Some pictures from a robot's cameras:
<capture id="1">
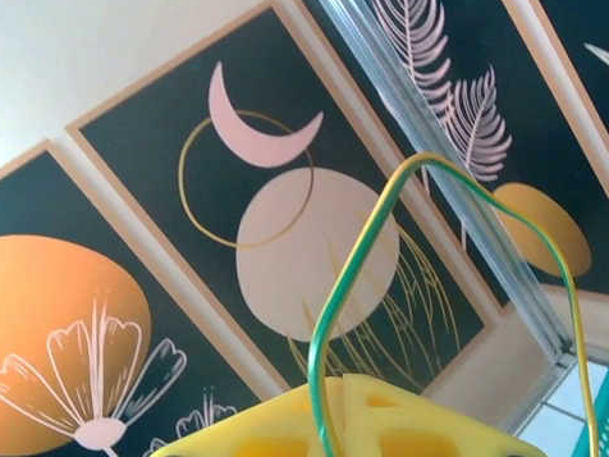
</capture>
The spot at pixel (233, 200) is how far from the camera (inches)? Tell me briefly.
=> The depth is 27.3 inches.
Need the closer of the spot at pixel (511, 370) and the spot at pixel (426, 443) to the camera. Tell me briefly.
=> Pretty sure it's the spot at pixel (426, 443).
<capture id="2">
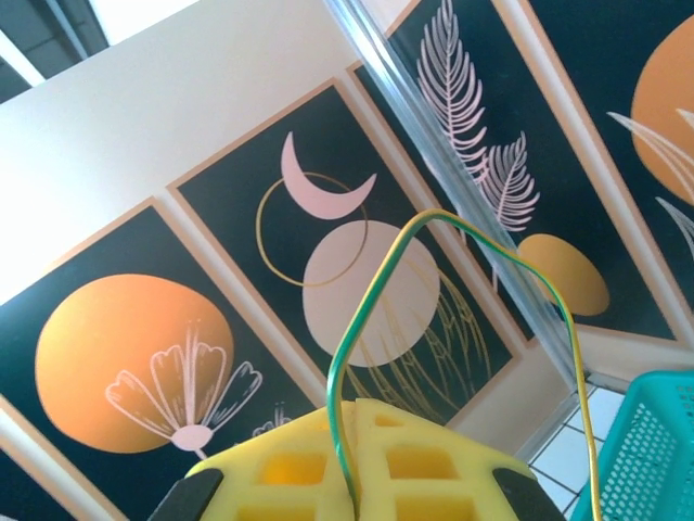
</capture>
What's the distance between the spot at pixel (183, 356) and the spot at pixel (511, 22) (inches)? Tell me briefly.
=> They're about 24.8 inches apart.
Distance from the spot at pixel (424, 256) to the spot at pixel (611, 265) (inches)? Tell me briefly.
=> Close to 11.4 inches.
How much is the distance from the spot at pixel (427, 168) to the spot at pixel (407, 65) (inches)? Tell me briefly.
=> Somewhere around 6.9 inches.
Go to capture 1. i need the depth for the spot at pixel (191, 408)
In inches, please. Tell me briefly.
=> Looks like 26.9 inches.
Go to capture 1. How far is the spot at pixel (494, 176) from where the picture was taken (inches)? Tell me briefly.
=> That's 29.0 inches.
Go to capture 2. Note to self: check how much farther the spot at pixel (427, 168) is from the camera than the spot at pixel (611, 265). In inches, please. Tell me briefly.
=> 5.4 inches more distance.
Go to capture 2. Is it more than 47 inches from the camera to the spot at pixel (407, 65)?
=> no
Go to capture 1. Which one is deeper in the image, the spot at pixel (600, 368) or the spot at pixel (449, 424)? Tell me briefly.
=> The spot at pixel (600, 368), by depth.
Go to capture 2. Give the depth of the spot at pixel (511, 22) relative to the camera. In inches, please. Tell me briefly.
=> Looks like 20.1 inches.
